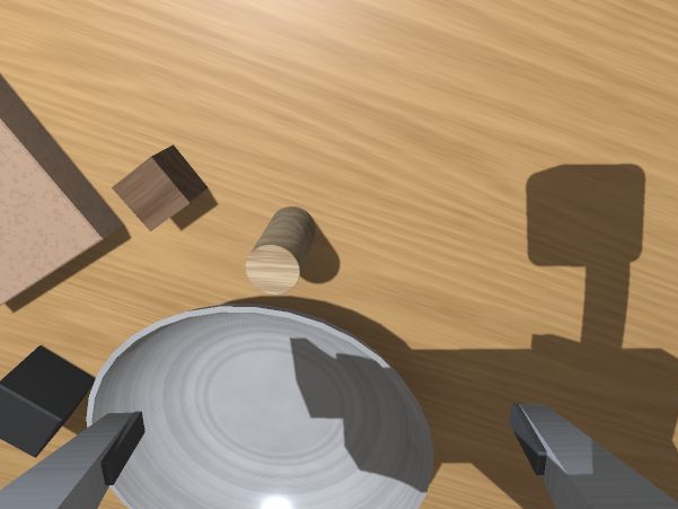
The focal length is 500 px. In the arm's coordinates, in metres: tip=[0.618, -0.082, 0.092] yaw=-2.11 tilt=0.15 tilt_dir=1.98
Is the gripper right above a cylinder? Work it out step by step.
Cylinder: pixel (281, 251)
Going straight down, the gripper lands at: (354, 248)
Error right in the image ≈ -0.027 m
Error up in the image ≈ 0.020 m
Image right, in the arm's axes = (cos(yaw), sin(yaw)) = (cos(-2.11), sin(-2.11)) = (-0.513, -0.858)
Image up, in the arm's axes = (-sin(yaw), cos(yaw)) = (0.858, -0.513)
Move = error right * image right + error up * image up = -0.027 * (-0.513, -0.858) + 0.020 * (0.858, -0.513) = (0.031, 0.013) m
New position = tip + move = (0.618, -0.082) + (0.031, 0.013) = (0.649, -0.069) m
Length of the move = sqrt(0.031^2 + 0.013^2) = 0.034 m
Lined up (within 0.02 m)? 0.034 >= 0.02, so no
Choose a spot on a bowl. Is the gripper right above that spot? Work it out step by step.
Bowl: pixel (265, 429)
Going straight down, the gripper lands at: (354, 248)
Error right in the image ≈ -0.058 m
Error up in the image ≈ -0.122 m
Image right, in the arm's axes = (cos(yaw), sin(yaw)) = (cos(-2.11), sin(-2.11)) = (-0.513, -0.858)
Image up, in the arm's axes = (-sin(yaw), cos(yaw)) = (0.858, -0.513)
Move = error right * image right + error up * image up = -0.058 * (-0.513, -0.858) + (-0.122) * (0.858, -0.513) = (-0.075, 0.112) m
New position = tip + move = (0.618, -0.082) + (-0.075, 0.112) = (0.543, 0.030) m
Length of the move = sqrt((-0.075)^2 + 0.112^2) = 0.135 m
Lined up (within 0.02 m)? 0.135 >= 0.02, so no
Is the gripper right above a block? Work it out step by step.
Block: pixel (160, 187)
Going straight down, the gripper lands at: (354, 248)
Error right in the image ≈ -0.086 m
Error up in the image ≈ 0.039 m
Image right, in the arm's axes = (cos(yaw), sin(yaw)) = (cos(-2.11), sin(-2.11)) = (-0.513, -0.858)
Image up, in the arm's axes = (-sin(yaw), cos(yaw)) = (0.858, -0.513)
Move = error right * image right + error up * image up = -0.086 * (-0.513, -0.858) + 0.039 * (0.858, -0.513) = (0.078, 0.054) m
New position = tip + move = (0.618, -0.082) + (0.078, 0.054) = (0.696, -0.028) m
Length of the move = sqrt(0.078^2 + 0.054^2) = 0.095 m
Lined up (within 0.02 m)? 0.095 >= 0.02, so no
